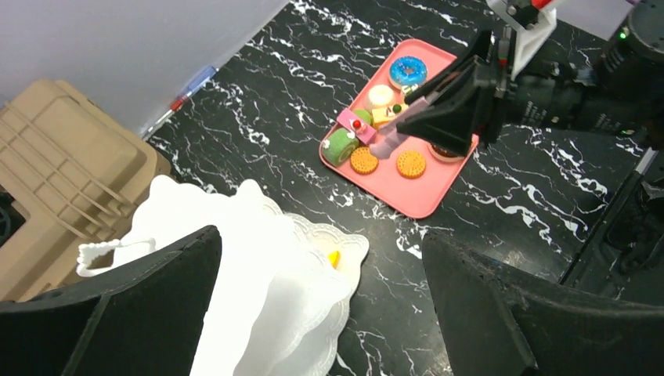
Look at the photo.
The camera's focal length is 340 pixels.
The side offset from the fingertips to the green roll located at (x=342, y=142) works out to 2.9 centimetres to the right.
In the gripper's forward direction, the gap from the tips to the green roll located at (x=342, y=142) measures 32.7 centimetres.
From the lens, the pink-red tray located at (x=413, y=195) is about 54.9 centimetres away.
The off-center distance of the pink-red tray from the gripper centerline is 14.5 centimetres to the right.
